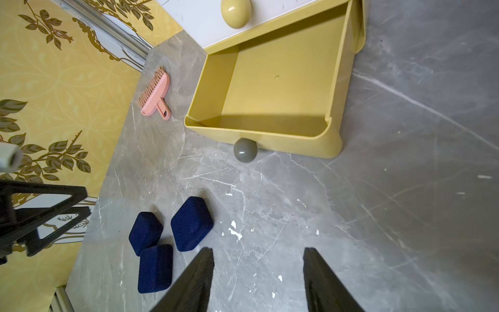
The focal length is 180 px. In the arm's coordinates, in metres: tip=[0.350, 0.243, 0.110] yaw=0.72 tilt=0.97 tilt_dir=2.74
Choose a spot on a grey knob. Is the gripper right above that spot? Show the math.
Grey knob: pixel (245, 146)
Where the gripper would land: (310, 245)
Gap right in the image ≈ -0.053 m
Gap up in the image ≈ 0.097 m
Image right, in the arm's axes = (cos(yaw), sin(yaw)) = (cos(0.72), sin(0.72)) = (0.752, 0.659)
Image up, in the arm's axes = (-sin(yaw), cos(yaw)) = (-0.659, 0.752)
Move = gap right · image right + gap up · image up = -0.053 · (0.752, 0.659) + 0.097 · (-0.659, 0.752) = (-0.104, 0.038) m
New position = tip + move = (0.350, 0.243) + (-0.104, 0.038) = (0.246, 0.281) m
Length of the move = √((-0.104)² + 0.038²) = 0.111 m
Lined up (within 0.02 m)? 0.111 ≥ 0.02, so no
